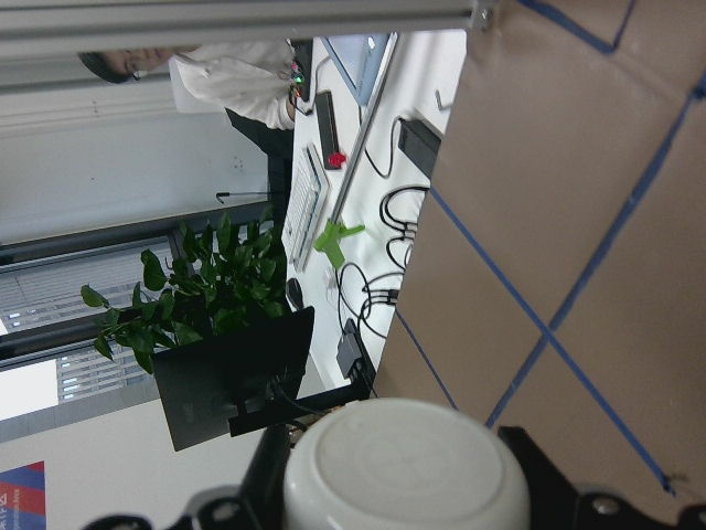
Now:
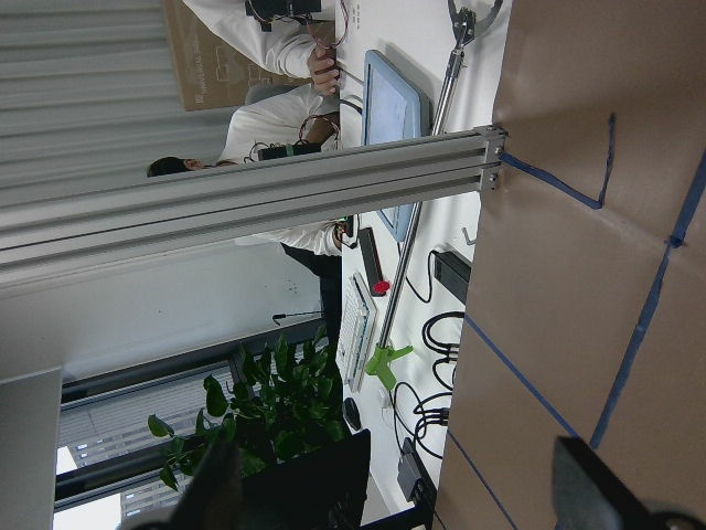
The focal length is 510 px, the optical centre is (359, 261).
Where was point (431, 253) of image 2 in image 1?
[397, 120]
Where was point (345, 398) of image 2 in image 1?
[289, 278]
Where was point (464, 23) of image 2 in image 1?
out of view
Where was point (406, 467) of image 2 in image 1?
[346, 346]
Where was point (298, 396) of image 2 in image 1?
[239, 277]
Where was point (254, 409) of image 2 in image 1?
[193, 286]
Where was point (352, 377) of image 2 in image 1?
[298, 256]
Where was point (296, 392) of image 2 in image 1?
[237, 272]
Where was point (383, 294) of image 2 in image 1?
[338, 167]
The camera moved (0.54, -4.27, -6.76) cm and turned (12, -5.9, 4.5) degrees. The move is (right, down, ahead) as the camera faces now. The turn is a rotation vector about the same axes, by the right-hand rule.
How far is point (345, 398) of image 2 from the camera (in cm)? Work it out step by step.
In image 1: (289, 278)
Lens distortion: small
Without the rotation = (289, 278) rotated by (-12, 5.9, -4.5) degrees = (347, 390)
Disparity in y = 390 − 398 = -8 px, too small to triangulate
Depth ≈ 163.7 cm
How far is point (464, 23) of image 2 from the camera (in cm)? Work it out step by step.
In image 1: out of view, so can't triangulate
Depth ≈ 65.2 cm
